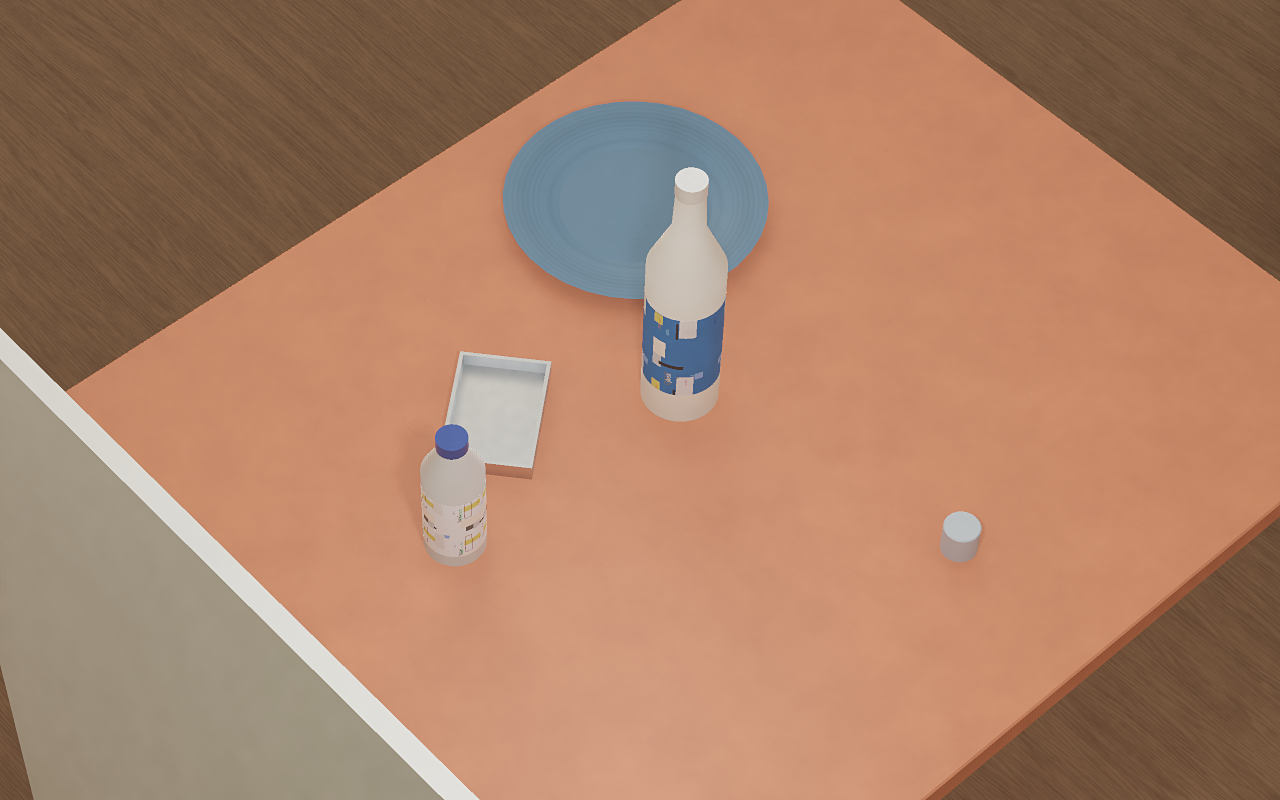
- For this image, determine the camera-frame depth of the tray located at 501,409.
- ~2.93 metres
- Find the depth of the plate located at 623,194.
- ~3.11 metres
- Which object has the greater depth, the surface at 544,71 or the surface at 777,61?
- The surface at 544,71
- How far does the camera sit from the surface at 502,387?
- ~2.95 metres
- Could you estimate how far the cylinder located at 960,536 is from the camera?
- ~2.81 metres
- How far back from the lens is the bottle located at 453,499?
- ~2.74 metres
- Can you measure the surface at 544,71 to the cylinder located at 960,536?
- ~1.75 metres
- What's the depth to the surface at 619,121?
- ~3.16 metres
